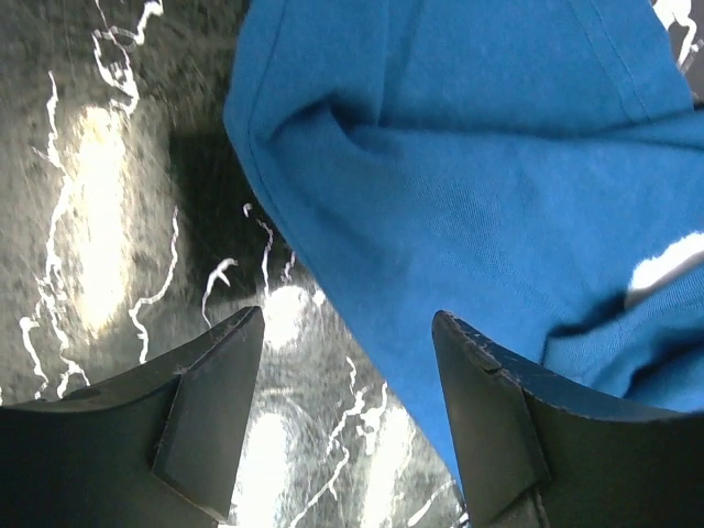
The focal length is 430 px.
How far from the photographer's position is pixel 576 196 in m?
0.176

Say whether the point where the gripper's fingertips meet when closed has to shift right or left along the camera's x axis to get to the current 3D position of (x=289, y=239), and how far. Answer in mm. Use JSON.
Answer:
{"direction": "left", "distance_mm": 21}

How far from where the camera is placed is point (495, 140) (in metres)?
0.160

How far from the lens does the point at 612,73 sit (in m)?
0.164

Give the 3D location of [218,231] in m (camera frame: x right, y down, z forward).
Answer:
(-0.047, -0.013, 0.148)

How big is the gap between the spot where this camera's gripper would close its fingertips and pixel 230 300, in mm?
45

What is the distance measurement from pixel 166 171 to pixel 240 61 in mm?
41

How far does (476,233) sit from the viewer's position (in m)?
0.169

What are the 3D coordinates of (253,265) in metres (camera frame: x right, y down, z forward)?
(-0.036, -0.001, 0.156)

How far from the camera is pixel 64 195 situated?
13.0 cm

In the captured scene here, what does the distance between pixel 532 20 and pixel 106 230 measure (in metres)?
0.162

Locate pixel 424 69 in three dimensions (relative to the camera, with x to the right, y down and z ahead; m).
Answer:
(0.024, -0.068, 0.146)

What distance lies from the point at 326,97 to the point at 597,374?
0.185m

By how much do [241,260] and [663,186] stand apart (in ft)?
0.586

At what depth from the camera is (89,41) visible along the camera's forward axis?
0.386 feet

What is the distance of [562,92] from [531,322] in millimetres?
99

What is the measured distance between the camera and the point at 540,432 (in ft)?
0.225

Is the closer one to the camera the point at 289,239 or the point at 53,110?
the point at 53,110

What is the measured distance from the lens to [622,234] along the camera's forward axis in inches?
7.31

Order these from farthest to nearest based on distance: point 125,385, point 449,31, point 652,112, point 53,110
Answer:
point 652,112 → point 449,31 → point 53,110 → point 125,385

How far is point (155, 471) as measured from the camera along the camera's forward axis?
0.231 ft

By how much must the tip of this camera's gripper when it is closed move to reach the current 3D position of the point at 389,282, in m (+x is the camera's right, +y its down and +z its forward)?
(0.016, -0.014, 0.019)

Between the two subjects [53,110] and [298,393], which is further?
[298,393]

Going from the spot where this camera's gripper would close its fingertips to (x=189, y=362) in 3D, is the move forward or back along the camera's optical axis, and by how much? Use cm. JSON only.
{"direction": "back", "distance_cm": 5.6}

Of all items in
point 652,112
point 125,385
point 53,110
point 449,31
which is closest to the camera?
point 125,385

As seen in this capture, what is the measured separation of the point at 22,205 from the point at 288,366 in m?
0.106

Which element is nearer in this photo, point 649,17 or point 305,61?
point 305,61
